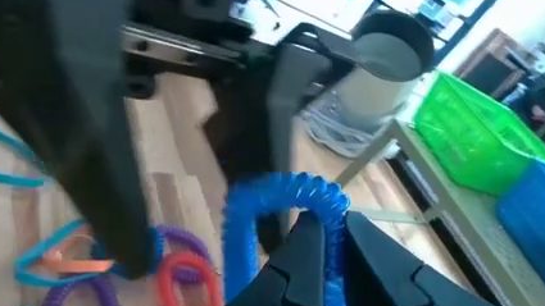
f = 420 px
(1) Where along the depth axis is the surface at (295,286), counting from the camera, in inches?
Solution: approximately 2.6 inches
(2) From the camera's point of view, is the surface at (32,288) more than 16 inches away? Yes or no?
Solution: no
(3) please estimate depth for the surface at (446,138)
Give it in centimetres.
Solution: approximately 37.0 centimetres
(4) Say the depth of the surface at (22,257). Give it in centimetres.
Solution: approximately 25.4 centimetres
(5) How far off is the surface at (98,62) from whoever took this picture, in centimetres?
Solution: approximately 11.1 centimetres
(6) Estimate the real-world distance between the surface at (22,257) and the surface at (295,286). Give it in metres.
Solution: approximately 0.246 metres
